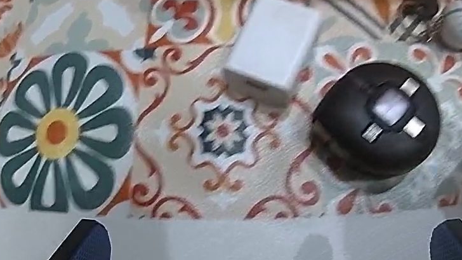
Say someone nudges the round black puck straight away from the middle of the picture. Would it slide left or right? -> right
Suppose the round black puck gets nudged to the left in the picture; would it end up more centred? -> yes
